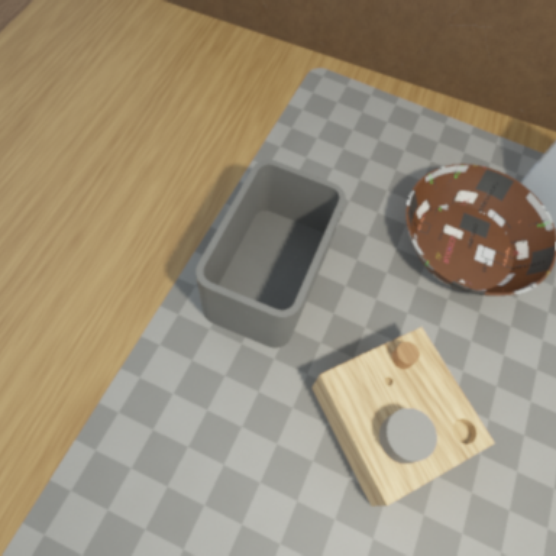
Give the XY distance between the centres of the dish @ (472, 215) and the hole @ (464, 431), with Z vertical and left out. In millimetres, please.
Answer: 178
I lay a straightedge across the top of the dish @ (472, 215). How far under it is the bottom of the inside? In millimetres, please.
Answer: 35
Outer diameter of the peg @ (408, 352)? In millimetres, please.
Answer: 16
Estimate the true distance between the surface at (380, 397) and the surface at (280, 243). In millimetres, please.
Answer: 161
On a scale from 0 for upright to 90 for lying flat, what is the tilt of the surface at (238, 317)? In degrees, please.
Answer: 0
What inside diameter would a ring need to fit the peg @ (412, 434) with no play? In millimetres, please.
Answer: 33
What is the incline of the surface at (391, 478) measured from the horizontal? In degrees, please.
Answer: 0
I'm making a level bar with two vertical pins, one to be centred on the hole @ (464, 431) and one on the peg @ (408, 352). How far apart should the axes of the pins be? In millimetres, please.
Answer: 63
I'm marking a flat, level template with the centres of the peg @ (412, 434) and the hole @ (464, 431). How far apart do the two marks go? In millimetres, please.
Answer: 44
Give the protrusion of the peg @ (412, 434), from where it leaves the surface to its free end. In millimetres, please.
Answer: 19
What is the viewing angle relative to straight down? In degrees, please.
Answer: 27
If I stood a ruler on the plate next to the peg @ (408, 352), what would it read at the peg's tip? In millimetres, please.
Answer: 14
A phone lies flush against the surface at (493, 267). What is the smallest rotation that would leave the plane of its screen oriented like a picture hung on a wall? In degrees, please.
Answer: 90
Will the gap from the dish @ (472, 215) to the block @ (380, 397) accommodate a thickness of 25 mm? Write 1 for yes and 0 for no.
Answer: 1
